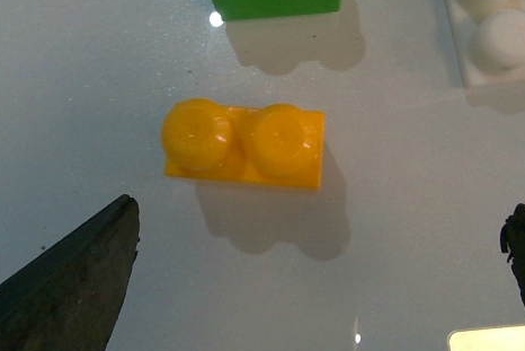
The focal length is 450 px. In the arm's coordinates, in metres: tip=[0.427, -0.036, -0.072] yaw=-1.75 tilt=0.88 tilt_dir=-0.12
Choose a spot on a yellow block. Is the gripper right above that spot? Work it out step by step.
Yellow block: pixel (245, 143)
Where the gripper would land: (308, 251)
Gap right in the image ≈ -0.025 m
Gap up in the image ≈ 0.037 m
Image right, in the arm's axes = (cos(yaw), sin(yaw)) = (cos(-1.75), sin(-1.75)) = (-0.178, -0.984)
Image up, in the arm's axes = (-sin(yaw), cos(yaw)) = (0.984, -0.178)
Move = gap right × image right + gap up × image up = -0.025 × (-0.178, -0.984) + 0.037 × (0.984, -0.178) = (0.041, 0.018) m
New position = tip + move = (0.427, -0.036) + (0.041, 0.018) = (0.468, -0.018) m
Length of the move = √(0.041² + 0.018²) = 0.045 m
Lined up (within 0.02 m)? 0.045 ≥ 0.02, so no
